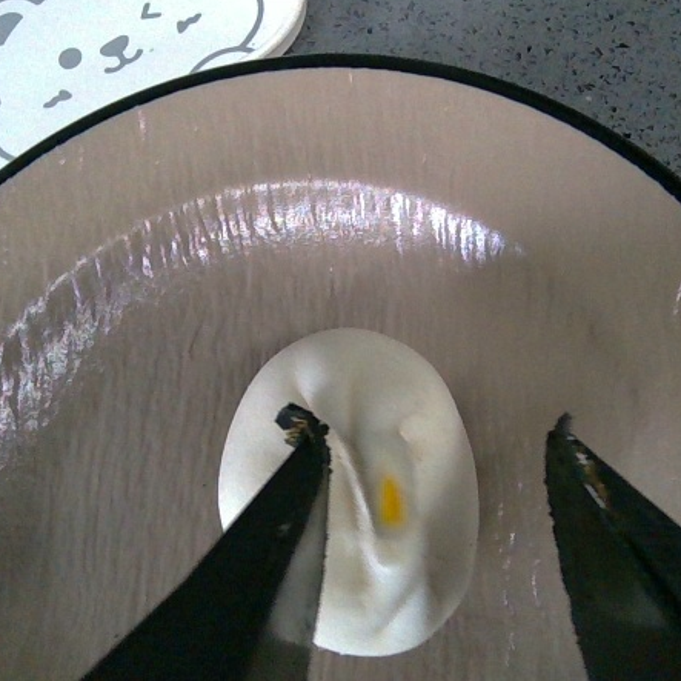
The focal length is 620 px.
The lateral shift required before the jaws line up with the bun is 1.3cm to the left.
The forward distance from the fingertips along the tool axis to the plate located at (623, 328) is 3.2cm.
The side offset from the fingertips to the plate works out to 4.3cm to the right.
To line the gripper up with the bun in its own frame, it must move 1.2cm down.
